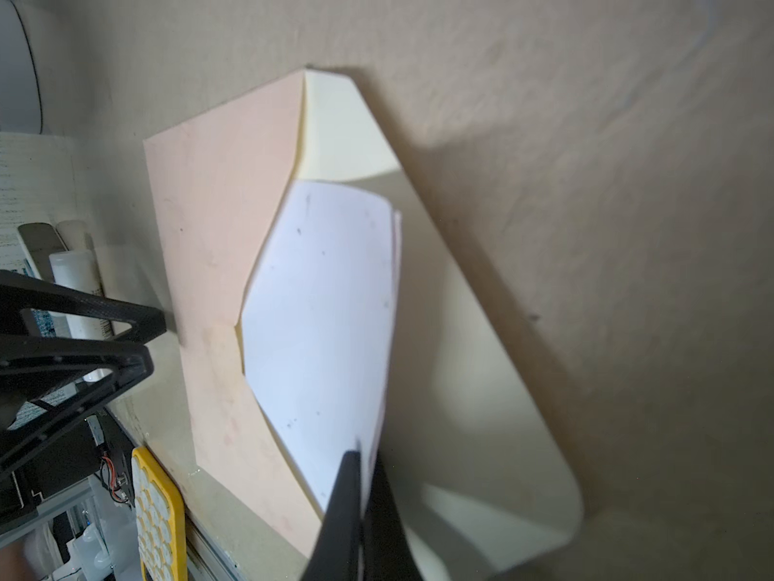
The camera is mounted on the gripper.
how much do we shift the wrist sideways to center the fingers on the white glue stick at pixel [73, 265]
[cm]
21.2 centimeters to the left.

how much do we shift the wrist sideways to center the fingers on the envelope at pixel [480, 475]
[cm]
2.8 centimeters to the right.

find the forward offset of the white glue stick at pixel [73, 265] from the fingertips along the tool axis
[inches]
Approximately 6.5 inches.

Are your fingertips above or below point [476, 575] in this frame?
Above.

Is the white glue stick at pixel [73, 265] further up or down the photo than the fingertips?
Up.

